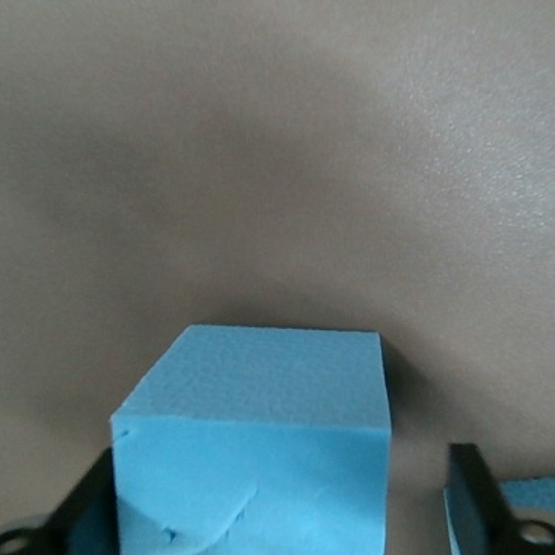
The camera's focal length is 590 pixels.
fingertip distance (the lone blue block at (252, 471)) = 2 in
